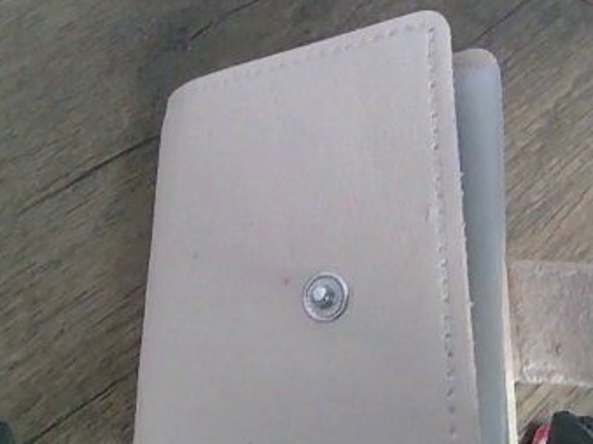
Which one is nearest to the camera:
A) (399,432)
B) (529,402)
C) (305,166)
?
(399,432)

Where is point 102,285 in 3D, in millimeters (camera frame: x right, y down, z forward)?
(-45, 15, 157)

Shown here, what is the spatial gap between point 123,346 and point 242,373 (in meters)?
0.040

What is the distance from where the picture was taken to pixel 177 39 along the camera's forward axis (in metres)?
0.178

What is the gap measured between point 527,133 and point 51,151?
135 millimetres

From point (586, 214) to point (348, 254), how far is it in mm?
113

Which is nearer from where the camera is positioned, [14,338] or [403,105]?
[403,105]

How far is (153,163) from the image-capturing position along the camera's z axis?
168 mm

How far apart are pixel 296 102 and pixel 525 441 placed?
0.109m

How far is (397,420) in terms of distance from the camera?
0.364ft

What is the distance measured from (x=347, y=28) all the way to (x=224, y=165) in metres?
0.075

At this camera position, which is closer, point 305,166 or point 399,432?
point 399,432

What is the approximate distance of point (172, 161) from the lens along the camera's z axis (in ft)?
0.494

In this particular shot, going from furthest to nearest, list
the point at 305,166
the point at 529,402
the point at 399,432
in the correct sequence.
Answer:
the point at 529,402, the point at 305,166, the point at 399,432

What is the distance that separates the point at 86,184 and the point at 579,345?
4.39 inches

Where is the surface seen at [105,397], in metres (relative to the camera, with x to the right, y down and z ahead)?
(-0.042, 0.039, 0.151)

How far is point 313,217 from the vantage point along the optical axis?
0.418ft

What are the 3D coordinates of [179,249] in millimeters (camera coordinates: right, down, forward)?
(-25, 6, 143)

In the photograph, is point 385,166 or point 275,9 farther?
point 275,9

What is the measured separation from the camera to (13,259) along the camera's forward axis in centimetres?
15.2

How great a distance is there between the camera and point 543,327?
11.8cm

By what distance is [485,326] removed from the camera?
0.114 m

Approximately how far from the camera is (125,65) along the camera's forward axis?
172mm
